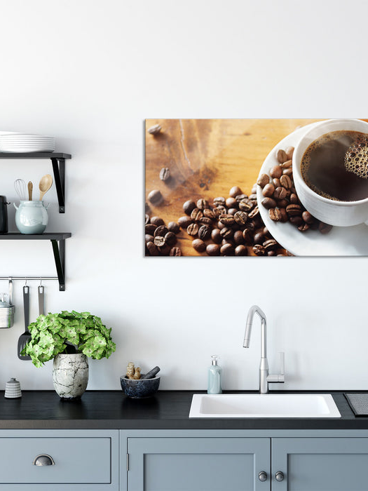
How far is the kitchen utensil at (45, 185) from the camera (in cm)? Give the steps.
Endpoints: (51, 175), (38, 199)
True size: about 11.2 cm
Size in pixels = sqrt((51 - 38)^2 + (199 - 175)^2) = 27 px
Focal length: about 670 px
Depth = focal length * true size / size in pixels = 670 * 11.2 / 27 = 277.9 cm
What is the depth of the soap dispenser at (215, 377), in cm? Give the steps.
Endpoints: (214, 355), (214, 394)
True size: about 16.3 cm
Size in pixels = 394 - 355 = 39 px
Depth = focal length * true size / size in pixels = 670 * 16.3 / 39 = 280.0 cm
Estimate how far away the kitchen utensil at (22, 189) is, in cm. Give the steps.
Endpoints: (21, 178), (21, 201)
True size: about 9.4 cm
Size in pixels = 201 - 178 = 23 px
Depth = focal length * true size / size in pixels = 670 * 9.4 / 23 = 273.8 cm
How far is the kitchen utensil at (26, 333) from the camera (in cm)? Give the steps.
Endpoints: (23, 286), (24, 360)
True size: about 31.9 cm
Size in pixels = sqrt((24 - 23)^2 + (360 - 286)^2) = 74 px
Depth = focal length * true size / size in pixels = 670 * 31.9 / 74 = 288.8 cm
